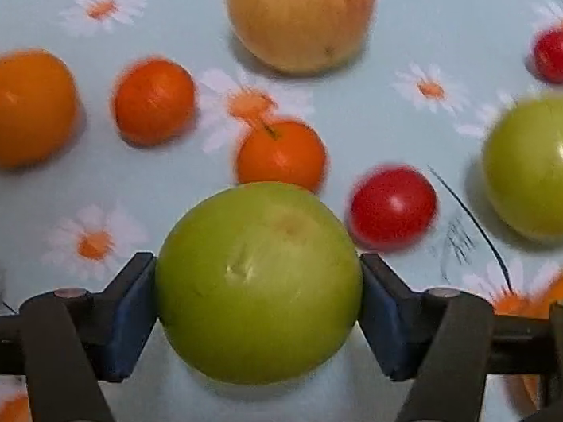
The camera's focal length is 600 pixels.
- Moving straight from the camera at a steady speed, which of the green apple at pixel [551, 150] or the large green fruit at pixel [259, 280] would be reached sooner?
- the large green fruit
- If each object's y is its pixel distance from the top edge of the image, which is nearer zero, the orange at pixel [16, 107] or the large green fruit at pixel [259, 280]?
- the orange
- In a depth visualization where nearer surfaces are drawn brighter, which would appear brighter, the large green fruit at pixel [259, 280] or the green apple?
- the large green fruit
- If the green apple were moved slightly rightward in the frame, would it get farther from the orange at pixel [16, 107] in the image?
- yes
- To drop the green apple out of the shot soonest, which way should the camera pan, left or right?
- left
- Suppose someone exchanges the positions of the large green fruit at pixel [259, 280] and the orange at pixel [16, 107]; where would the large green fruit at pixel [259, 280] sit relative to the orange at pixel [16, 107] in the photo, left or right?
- left
